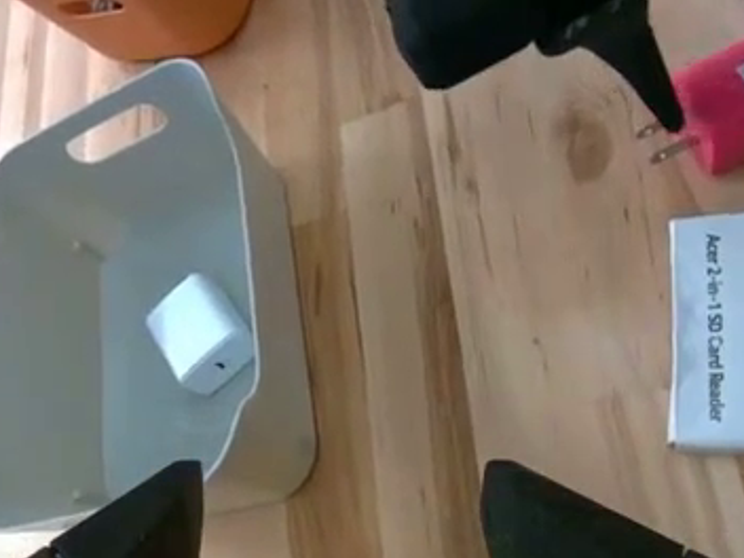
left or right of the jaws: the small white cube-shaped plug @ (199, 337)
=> left
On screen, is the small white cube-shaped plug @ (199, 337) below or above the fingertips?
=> above
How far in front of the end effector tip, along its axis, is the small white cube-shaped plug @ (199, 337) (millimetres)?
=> 218 mm
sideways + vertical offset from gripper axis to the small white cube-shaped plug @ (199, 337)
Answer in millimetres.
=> left: 56 mm and down: 38 mm
